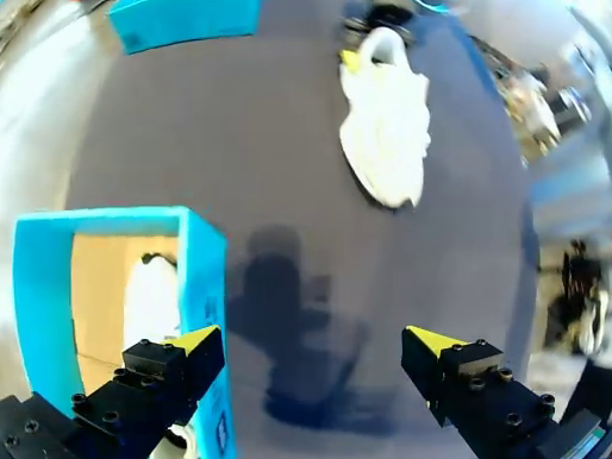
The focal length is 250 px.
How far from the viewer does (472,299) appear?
1.175 feet

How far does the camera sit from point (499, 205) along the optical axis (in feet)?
1.30

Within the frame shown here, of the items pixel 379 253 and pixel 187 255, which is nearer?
pixel 187 255

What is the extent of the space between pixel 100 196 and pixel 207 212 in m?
0.21

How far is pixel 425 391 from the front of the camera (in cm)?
7.7

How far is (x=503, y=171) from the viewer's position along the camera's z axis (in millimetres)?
414

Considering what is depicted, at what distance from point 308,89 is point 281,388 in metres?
0.47

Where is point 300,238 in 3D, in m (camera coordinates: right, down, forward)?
(-0.007, 0.012, 0.342)

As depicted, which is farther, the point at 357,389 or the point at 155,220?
the point at 357,389

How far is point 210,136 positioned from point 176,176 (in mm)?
80

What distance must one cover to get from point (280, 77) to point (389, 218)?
0.30m

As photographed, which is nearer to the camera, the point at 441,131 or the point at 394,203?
the point at 394,203

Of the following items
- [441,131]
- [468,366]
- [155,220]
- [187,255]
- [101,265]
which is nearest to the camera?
[468,366]

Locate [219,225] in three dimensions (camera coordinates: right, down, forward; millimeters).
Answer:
(-118, -6, 332)

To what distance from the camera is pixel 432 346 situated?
8.0cm

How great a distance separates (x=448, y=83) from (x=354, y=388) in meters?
0.64

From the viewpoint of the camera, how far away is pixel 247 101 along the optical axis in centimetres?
36.7

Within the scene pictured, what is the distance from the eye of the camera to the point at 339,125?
1.240 ft

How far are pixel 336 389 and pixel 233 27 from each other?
66.7 centimetres

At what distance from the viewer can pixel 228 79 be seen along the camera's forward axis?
0.37 metres

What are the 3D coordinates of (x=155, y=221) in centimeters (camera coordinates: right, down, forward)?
(-14.7, -0.8, 21.5)

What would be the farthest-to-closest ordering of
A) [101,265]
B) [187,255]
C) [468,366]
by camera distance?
[101,265] > [187,255] > [468,366]

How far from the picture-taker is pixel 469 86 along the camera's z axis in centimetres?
44.8
